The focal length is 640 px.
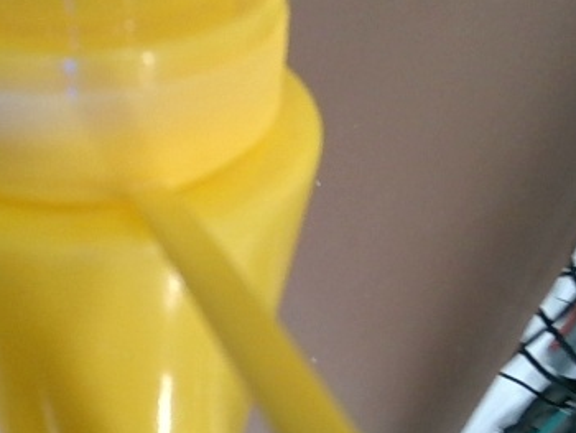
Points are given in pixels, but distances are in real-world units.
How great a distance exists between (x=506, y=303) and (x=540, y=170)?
13.7cm

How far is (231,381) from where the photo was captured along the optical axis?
0.07 metres

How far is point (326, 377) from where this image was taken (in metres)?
0.36

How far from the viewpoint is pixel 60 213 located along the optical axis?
6.3 cm

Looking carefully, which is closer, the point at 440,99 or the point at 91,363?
the point at 91,363

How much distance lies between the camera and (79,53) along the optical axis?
0.201 ft

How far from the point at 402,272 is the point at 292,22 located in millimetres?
173

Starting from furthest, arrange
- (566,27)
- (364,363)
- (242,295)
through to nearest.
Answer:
(364,363) > (566,27) > (242,295)

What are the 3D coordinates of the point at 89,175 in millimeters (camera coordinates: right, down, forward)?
(-20, -4, 63)

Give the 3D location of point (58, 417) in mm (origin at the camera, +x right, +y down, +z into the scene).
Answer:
(-26, 23, 67)

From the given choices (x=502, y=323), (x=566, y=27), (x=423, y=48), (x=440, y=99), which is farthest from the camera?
(x=502, y=323)

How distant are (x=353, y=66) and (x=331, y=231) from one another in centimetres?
7.6

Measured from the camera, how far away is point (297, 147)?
84mm

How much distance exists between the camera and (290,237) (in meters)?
0.09

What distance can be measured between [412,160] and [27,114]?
236mm

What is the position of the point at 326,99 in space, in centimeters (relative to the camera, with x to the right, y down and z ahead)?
(1.3, -4.0, 22.8)

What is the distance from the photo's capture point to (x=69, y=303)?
61mm

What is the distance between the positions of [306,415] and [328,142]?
19.4cm

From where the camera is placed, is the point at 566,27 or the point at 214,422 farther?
the point at 566,27

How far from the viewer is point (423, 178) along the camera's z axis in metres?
0.29

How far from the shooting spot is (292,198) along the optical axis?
82 millimetres

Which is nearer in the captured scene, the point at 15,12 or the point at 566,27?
the point at 15,12
